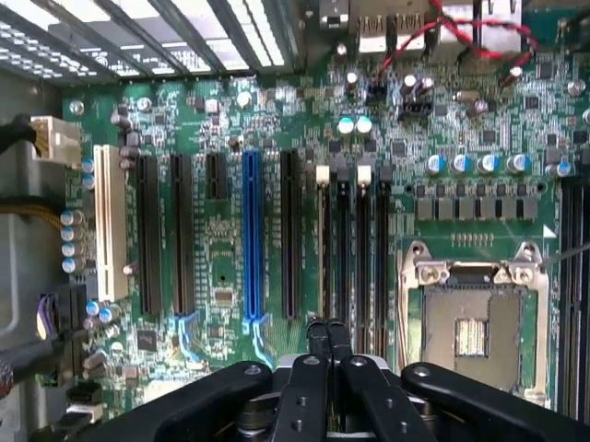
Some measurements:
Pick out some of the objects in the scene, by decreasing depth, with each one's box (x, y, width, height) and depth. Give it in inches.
- cylindrical capacitor: [82, 350, 25, 20]; 8.4 in
- cylindrical capacitor: [60, 209, 24, 17]; 8.1 in
- cylindrical capacitor: [62, 258, 23, 15]; 8.1 in
- cylindrical capacitor: [61, 226, 23, 15]; 8.1 in
- cylindrical capacitor: [61, 241, 24, 17]; 8.1 in
- cylindrical capacitor: [99, 304, 22, 20]; 8.1 in
- black RAM slot: [136, 156, 26, 159]; 8.0 in
- black RAM slot: [171, 155, 24, 161]; 7.9 in
- blue PCIe slot: [242, 151, 22, 170]; 7.7 in
- white PCI slot: [93, 145, 35, 157]; 7.7 in
- black RAM slot: [280, 150, 21, 170]; 7.5 in
- green motherboard: [64, 48, 526, 369]; 7.3 in
- cylindrical capacitor: [425, 155, 20, 20]; 7.2 in
- cylindrical capacitor: [449, 154, 21, 20]; 7.1 in
- cylindrical capacitor: [477, 154, 22, 20]; 7.1 in
- cylindrical capacitor: [400, 74, 18, 23]; 7.0 in
- cylindrical capacitor: [506, 154, 25, 20]; 7.0 in
- cylindrical capacitor: [545, 160, 27, 18]; 6.9 in
- cylindrical capacitor: [466, 99, 23, 19]; 6.9 in
- cylindrical capacitor: [499, 66, 24, 22]; 6.8 in

